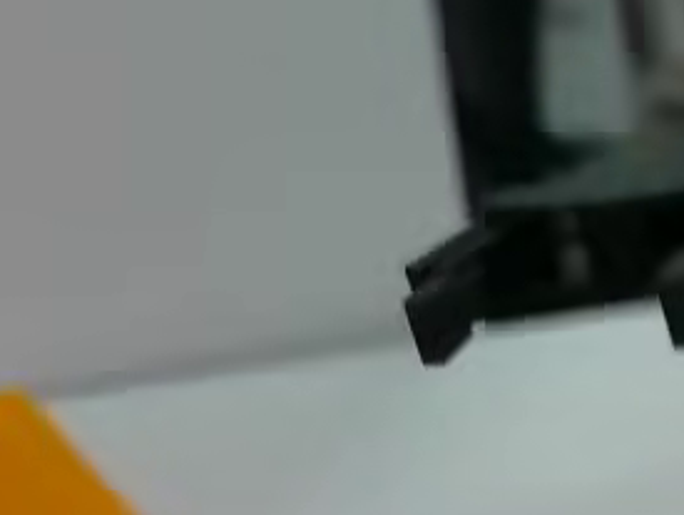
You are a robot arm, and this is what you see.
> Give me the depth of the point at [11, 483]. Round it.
0.49 m.
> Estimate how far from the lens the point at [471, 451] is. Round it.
0.68 m.
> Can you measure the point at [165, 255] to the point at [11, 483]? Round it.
0.33 m.
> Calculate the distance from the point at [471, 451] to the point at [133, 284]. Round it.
0.24 m.
